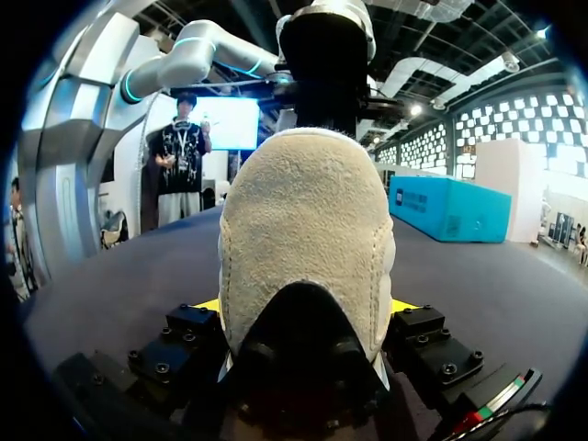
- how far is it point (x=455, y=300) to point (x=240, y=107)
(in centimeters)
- ~237 cm.
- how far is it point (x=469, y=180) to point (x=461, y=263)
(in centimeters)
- ~642 cm.
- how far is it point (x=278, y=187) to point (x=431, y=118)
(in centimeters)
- ~753 cm.
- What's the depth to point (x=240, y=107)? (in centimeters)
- ~181 cm.
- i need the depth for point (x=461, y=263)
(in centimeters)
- ~24 cm.
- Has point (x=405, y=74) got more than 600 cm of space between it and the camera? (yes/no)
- No.
